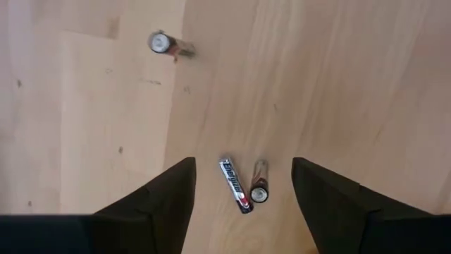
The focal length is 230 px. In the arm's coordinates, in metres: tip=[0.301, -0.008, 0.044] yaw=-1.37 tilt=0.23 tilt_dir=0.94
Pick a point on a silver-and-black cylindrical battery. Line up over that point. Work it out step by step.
Silver-and-black cylindrical battery: pixel (258, 185)
Going straight down, the gripper lands at: (253, 144)
Gap right in the image ~ 0.006 m
Gap up in the image ~ -0.012 m
Image right, in the arm's axes = (cos(yaw), sin(yaw)) = (cos(-1.37), sin(-1.37)) = (0.199, -0.980)
Image up, in the arm's axes = (-sin(yaw), cos(yaw)) = (0.980, 0.199)
Move = gap right * image right + gap up * image up = 0.006 * (0.199, -0.980) + (-0.012) * (0.980, 0.199) = (-0.011, -0.008) m
New position = tip + move = (0.301, -0.008) + (-0.011, -0.008) = (0.290, -0.016) m
Distance to move = sqrt((-0.011)**2 + (-0.008)**2) = 0.014 m
Lined up already (within 0.02 m)? 0.014 < 0.02, so yes
